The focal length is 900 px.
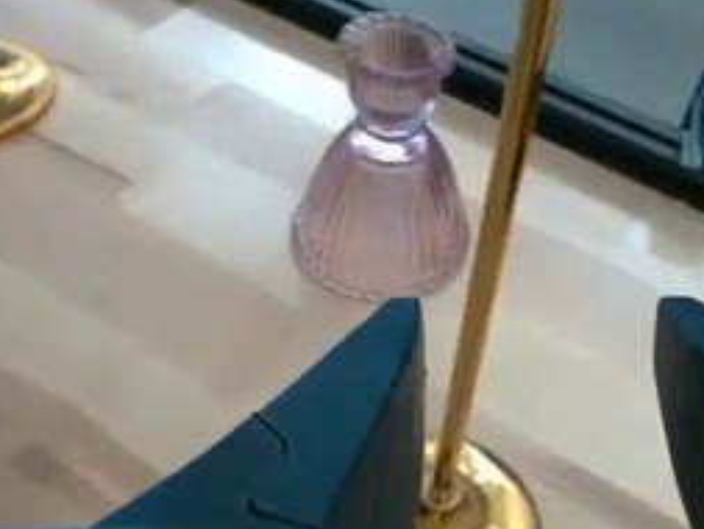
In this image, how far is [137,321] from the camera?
0.329 m

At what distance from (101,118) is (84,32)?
6.5 cm

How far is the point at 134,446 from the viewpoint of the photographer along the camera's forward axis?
11.70 inches

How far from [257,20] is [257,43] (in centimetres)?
1.7

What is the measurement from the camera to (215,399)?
0.309 metres

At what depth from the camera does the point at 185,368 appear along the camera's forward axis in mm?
317

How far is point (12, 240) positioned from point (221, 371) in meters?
0.098

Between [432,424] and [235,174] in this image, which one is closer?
[432,424]

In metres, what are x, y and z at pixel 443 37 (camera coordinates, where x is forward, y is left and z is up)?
(0.309, -0.032, 0.079)

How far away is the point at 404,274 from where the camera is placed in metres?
0.340

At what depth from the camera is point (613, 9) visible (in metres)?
2.038

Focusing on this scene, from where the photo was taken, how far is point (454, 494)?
26.5 cm

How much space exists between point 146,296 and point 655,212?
0.206 metres

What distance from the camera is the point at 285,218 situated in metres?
0.364

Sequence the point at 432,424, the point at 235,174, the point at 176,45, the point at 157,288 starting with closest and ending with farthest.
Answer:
the point at 432,424
the point at 157,288
the point at 235,174
the point at 176,45

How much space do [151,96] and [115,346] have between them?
134 millimetres

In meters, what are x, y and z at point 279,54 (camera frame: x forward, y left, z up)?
(0.434, 0.034, 0.100)

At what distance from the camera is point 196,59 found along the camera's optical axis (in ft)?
1.404

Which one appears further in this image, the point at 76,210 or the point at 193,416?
the point at 76,210

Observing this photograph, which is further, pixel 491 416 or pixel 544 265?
pixel 544 265

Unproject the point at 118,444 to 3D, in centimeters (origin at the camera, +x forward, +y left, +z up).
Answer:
(29.8, 7.1, -5.5)

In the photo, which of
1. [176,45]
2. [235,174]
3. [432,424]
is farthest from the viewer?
[176,45]

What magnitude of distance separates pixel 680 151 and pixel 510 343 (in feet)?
0.410
